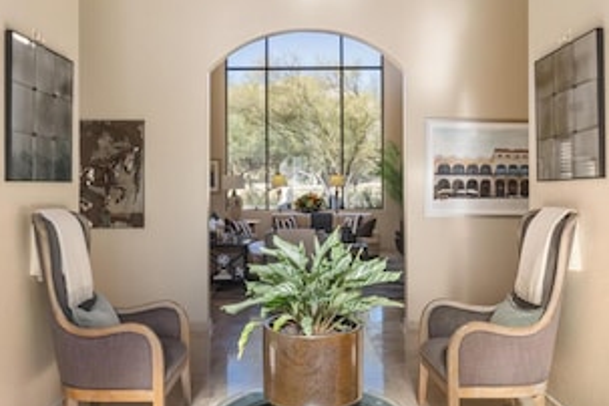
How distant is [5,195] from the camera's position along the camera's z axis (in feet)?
10.4

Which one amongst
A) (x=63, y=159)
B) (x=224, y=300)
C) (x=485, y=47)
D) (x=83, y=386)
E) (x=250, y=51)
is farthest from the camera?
(x=250, y=51)

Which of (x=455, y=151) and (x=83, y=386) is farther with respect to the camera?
(x=455, y=151)

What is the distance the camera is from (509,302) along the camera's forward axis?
3718 mm

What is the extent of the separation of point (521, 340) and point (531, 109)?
1.64m

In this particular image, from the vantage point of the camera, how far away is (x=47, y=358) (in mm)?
3695

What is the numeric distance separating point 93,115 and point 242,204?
7.02 m

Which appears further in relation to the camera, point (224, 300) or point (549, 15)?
point (224, 300)

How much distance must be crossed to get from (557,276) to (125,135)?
3988 mm

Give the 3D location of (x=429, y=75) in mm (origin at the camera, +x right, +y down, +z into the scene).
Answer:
(1181, -1220, 5621)

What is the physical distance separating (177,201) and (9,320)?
2514 mm

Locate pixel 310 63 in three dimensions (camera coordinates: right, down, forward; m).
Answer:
(0.13, -3.04, 12.77)

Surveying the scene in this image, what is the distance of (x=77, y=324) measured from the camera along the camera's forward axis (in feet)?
10.8

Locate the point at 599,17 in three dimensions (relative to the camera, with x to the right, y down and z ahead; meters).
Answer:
(1.58, -1.00, 3.17)

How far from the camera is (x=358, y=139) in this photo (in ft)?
41.9

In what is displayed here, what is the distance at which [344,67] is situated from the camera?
500 inches

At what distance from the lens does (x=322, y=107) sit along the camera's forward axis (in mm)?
12805

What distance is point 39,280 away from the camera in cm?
356

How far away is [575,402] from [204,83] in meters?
3.98

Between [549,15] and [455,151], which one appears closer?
[549,15]

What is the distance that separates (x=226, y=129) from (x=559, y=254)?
9.88 metres

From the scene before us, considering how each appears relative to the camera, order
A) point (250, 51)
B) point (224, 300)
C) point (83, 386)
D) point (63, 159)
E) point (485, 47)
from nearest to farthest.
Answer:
point (83, 386) → point (63, 159) → point (485, 47) → point (224, 300) → point (250, 51)

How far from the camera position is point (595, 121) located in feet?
10.4
